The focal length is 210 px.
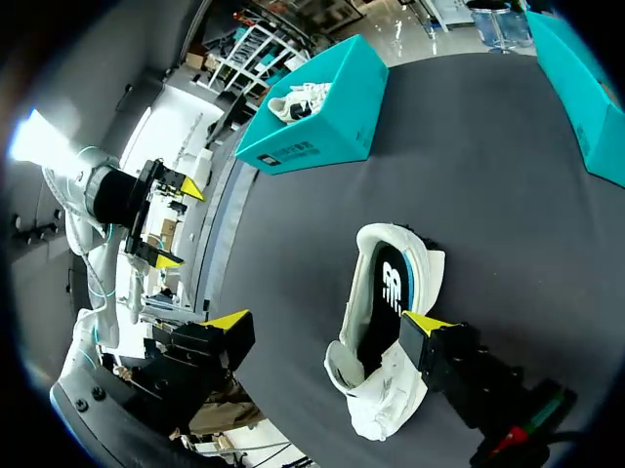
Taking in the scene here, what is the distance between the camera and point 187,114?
3.07 metres

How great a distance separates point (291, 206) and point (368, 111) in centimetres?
27.9

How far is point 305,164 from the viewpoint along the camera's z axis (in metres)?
0.46

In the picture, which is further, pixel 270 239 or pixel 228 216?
pixel 228 216

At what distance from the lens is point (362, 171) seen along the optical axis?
0.36 metres

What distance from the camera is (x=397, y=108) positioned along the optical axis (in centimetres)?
33.6

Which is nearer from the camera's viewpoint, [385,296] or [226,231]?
[385,296]

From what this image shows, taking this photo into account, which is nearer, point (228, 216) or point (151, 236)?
point (228, 216)

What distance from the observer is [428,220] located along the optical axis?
0.26 metres

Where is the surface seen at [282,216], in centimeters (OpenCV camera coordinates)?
(-11.2, -5.7, 49.9)

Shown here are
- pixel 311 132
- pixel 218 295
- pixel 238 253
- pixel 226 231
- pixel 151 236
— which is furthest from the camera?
pixel 151 236

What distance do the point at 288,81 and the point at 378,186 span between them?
0.49 metres

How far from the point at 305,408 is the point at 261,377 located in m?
0.17

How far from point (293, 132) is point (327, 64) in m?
0.30

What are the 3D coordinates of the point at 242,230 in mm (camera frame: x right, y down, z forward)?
(-289, -32, 652)

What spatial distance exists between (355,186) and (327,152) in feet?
0.30

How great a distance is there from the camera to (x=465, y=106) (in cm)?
23.8

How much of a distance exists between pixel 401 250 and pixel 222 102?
15.747 ft

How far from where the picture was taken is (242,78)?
302.0 centimetres

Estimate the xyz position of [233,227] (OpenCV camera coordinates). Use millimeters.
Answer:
(-356, -46, 718)

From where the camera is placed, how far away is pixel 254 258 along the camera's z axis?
0.55 m

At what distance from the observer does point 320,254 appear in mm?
380

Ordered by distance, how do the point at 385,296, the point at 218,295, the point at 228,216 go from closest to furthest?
the point at 385,296 → the point at 218,295 → the point at 228,216
